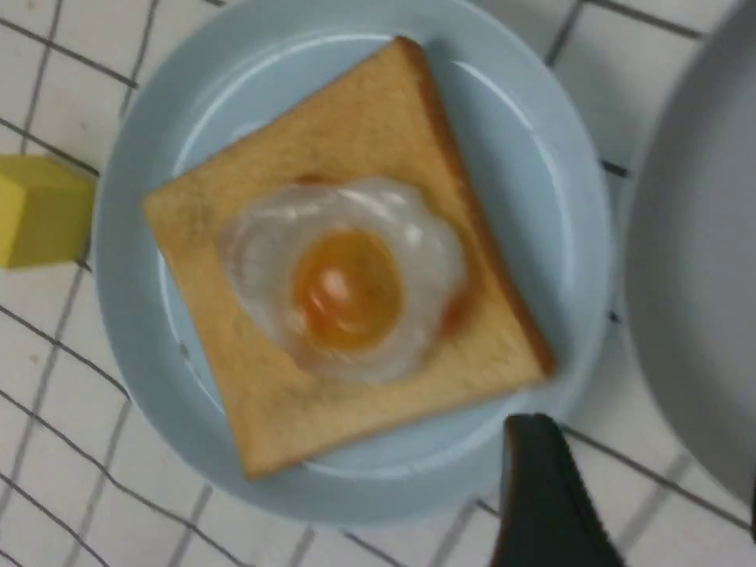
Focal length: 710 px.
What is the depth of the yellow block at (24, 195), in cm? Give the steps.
Actual size: about 4.4 cm
Edges: (14, 267), (30, 156)
Size in the image = sqrt((30 - 14)^2 + (267 - 156)^2) = 112 px
Depth = focal length * actual size / size in the image = 710 * 4.4 / 112 = 27.9 cm
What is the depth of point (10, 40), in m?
0.29
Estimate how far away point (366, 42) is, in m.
0.22
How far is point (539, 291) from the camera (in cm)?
21.8
